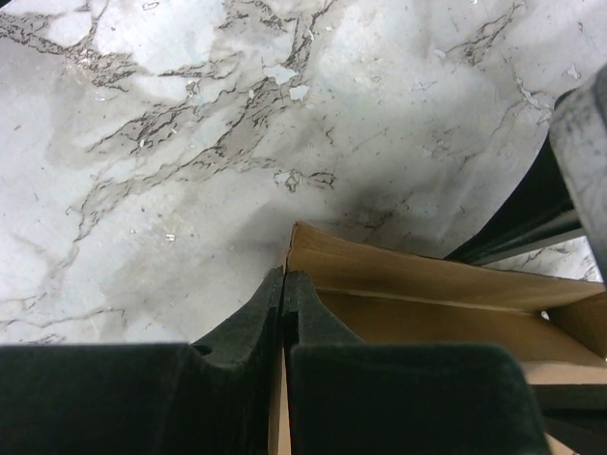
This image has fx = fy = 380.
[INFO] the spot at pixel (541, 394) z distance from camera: 14.8 cm.
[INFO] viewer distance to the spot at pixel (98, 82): 15.0 cm.
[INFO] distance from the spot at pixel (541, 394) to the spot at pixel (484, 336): 4.2 cm.
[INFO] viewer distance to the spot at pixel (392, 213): 19.3 cm.
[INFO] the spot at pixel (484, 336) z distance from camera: 18.8 cm.
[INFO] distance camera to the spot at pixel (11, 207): 15.9 cm.
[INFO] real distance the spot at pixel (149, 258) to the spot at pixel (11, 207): 5.9 cm.
